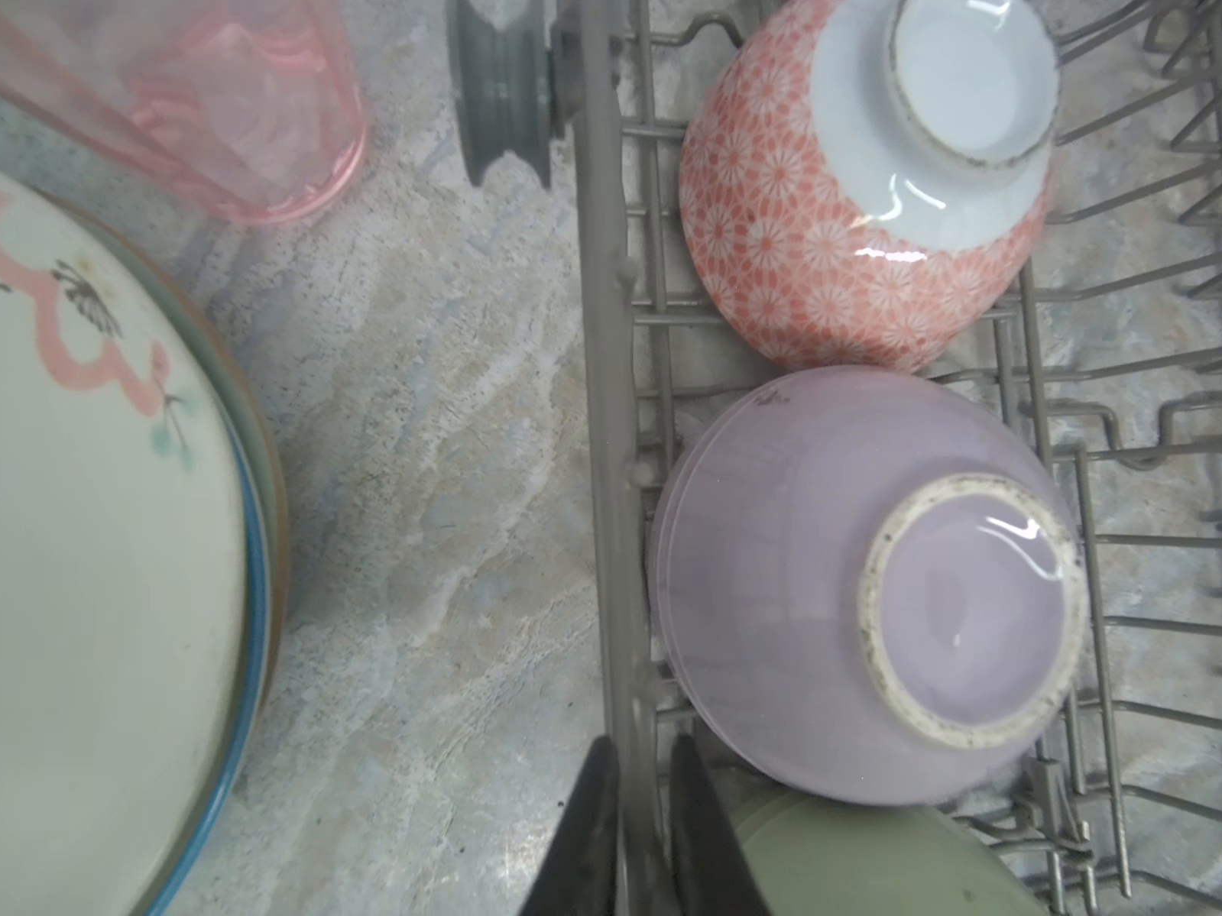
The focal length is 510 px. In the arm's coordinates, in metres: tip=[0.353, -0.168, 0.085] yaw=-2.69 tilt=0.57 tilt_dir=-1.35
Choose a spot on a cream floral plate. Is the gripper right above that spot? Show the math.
Cream floral plate: pixel (82, 497)
Where the gripper would land: (639, 767)
Offset right in the image ~ -0.124 m
Offset up in the image ~ 0.048 m
Image right, in the arm's axes = (cos(yaw), sin(yaw)) = (cos(-2.69), sin(-2.69)) = (-0.900, -0.436)
Image up, in the arm's axes = (-sin(yaw), cos(yaw)) = (0.436, -0.900)
Move = offset right * image right + offset up * image up = -0.124 * (-0.900, -0.436) + 0.048 * (0.436, -0.900) = (0.133, 0.011) m
Goal = tip + move = (0.353, -0.168) + (0.133, 0.011) = (0.486, -0.157) m
Length of the move = sqrt(0.133**2 + 0.011**2) = 0.133 m
Lined up (within 0.02 m)? 0.133 >= 0.02, so no
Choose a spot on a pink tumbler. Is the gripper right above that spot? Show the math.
Pink tumbler: pixel (209, 89)
Where the gripper would land: (639, 767)
Offset right in the image ~ -0.085 m
Offset up in the image ~ 0.122 m
Image right, in the arm's axes = (cos(yaw), sin(yaw)) = (cos(-2.69), sin(-2.69)) = (-0.900, -0.436)
Image up, in the arm's axes = (-sin(yaw), cos(yaw)) = (0.436, -0.900)
Move = offset right * image right + offset up * image up = -0.085 * (-0.900, -0.436) + 0.122 * (0.436, -0.900) = (0.130, -0.073) m
Goal = tip + move = (0.353, -0.168) + (0.130, -0.073) = (0.483, -0.241) m
Length of the move = sqrt(0.130**2 + (-0.073)**2) = 0.149 m
Lined up (within 0.02 m)? 0.149 >= 0.02, so no
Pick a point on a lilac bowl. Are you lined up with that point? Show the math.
Lilac bowl: pixel (872, 596)
Where the gripper would land: (639, 767)
Offset right in the image ~ 0.042 m
Offset up in the image ~ 0.029 m
Image right, in the arm's axes = (cos(yaw), sin(yaw)) = (cos(-2.69), sin(-2.69)) = (-0.900, -0.436)
Image up, in the arm's axes = (-sin(yaw), cos(yaw)) = (0.436, -0.900)
Move = offset right * image right + offset up * image up = 0.042 * (-0.900, -0.436) + 0.029 * (0.436, -0.900) = (-0.025, -0.044) m
Goal = tip + move = (0.353, -0.168) + (-0.025, -0.044) = (0.328, -0.212) m
Length of the move = sqrt((-0.025)**2 + (-0.044)**2) = 0.051 m
Lined up (within 0.02 m)? 0.051 >= 0.02, so no
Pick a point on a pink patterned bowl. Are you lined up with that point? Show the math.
Pink patterned bowl: pixel (872, 131)
Where the gripper would land: (639, 767)
Offset right in the image ~ 0.053 m
Offset up in the image ~ 0.122 m
Image right, in the arm's axes = (cos(yaw), sin(yaw)) = (cos(-2.69), sin(-2.69)) = (-0.900, -0.436)
Image up, in the arm's axes = (-sin(yaw), cos(yaw)) = (0.436, -0.900)
Move = offset right * image right + offset up * image up = 0.053 * (-0.900, -0.436) + 0.122 * (0.436, -0.900) = (0.005, -0.133) m
Goal = tip + move = (0.353, -0.168) + (0.005, -0.133) = (0.358, -0.301) m
Length of the move = sqrt(0.005**2 + (-0.133)**2) = 0.133 m
Lined up (within 0.02 m)? 0.133 >= 0.02, so no
